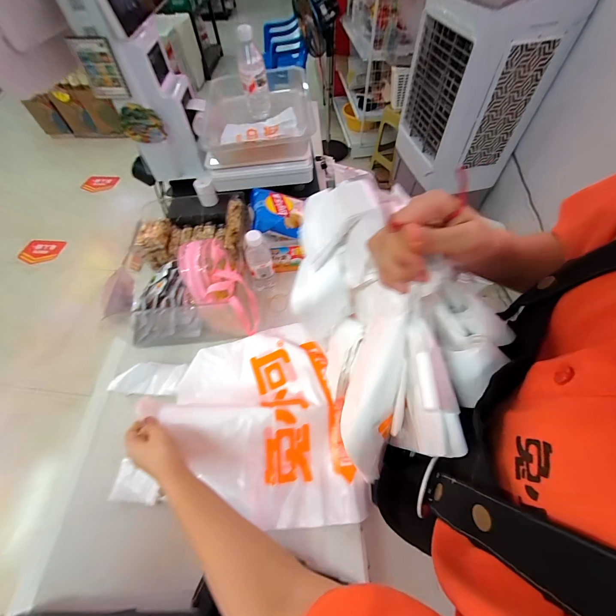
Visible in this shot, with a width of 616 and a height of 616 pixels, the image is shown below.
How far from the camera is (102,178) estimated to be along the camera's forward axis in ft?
7.37

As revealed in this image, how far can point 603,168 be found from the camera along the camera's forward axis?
1303 mm

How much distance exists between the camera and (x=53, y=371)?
54.89 inches

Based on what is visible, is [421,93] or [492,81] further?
[421,93]

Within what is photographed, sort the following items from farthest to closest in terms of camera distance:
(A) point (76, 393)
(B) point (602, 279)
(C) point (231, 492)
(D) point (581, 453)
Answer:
(A) point (76, 393), (C) point (231, 492), (B) point (602, 279), (D) point (581, 453)

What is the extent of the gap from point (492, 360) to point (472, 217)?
0.12m

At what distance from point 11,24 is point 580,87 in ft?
5.62

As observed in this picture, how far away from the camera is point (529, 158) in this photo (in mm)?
1287

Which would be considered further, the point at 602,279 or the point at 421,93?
the point at 421,93

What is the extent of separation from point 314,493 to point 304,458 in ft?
0.18

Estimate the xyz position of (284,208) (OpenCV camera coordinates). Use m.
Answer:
(-0.052, -0.220, 0.621)

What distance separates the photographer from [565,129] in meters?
1.21

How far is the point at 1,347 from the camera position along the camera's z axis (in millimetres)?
1372

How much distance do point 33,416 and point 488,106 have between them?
2.29m

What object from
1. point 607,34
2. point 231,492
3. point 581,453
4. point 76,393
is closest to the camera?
point 581,453

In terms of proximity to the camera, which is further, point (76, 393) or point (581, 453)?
point (76, 393)

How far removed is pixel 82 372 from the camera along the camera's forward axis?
4.804ft

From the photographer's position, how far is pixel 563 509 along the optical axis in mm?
146

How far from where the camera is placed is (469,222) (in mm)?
212

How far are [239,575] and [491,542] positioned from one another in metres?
0.20

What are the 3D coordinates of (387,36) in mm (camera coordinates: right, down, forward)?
(438, -1492, 1541)

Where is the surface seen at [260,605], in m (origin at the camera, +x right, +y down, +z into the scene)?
(-0.037, 0.233, 0.220)

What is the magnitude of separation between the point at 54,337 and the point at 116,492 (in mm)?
1527
